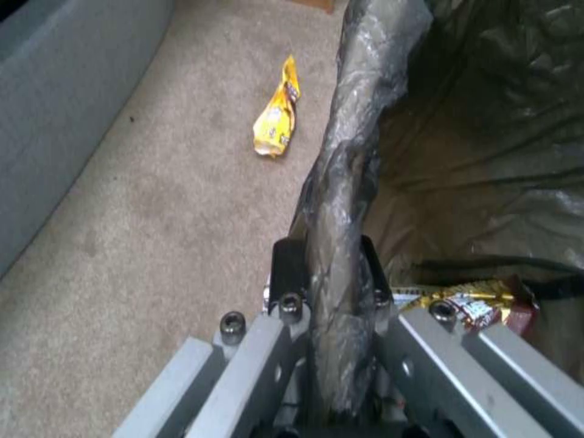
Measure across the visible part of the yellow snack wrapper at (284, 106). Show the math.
Physical size: about 17.7 cm
Endpoints: (261, 154), (297, 80)
Apparent size = sqrt((297 - 261)^2 + (154 - 80)^2) = 82 px
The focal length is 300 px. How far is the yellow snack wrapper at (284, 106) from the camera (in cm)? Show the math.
Distance = focal length * physical size / apparent size = 300 * 17.7 / 82 = 64.8 cm
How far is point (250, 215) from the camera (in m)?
0.545
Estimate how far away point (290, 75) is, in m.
0.665
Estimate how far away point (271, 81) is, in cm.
71.2
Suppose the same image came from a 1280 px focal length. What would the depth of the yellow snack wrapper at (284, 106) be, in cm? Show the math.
Distance = focal length * physical size / apparent size = 1280 * 17.7 / 82 = 276.3 cm
